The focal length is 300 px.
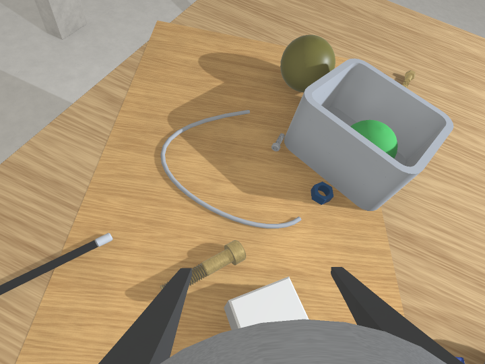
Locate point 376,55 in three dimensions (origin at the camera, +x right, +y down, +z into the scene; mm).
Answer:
(213, -200, 478)

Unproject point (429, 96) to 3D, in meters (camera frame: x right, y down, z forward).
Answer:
(0.275, -0.126, 0.442)

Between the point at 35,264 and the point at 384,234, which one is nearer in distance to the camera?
the point at 35,264

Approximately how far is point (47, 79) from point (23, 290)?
67.86 inches

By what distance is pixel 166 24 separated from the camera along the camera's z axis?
0.426 m

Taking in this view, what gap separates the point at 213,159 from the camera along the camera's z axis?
313 millimetres

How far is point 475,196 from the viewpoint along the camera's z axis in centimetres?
34.8

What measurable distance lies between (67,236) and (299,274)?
0.646ft

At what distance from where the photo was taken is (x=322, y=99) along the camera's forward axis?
33.7 cm

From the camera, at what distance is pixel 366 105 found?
14.03 inches

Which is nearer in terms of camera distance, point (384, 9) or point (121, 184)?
point (121, 184)

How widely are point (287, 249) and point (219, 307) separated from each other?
3.11 inches

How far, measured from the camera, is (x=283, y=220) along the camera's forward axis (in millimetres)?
288

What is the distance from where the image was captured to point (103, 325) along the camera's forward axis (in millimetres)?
217

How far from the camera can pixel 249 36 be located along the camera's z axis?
1.462 feet

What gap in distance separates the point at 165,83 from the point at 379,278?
0.311 m

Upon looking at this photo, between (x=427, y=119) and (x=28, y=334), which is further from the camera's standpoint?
(x=427, y=119)
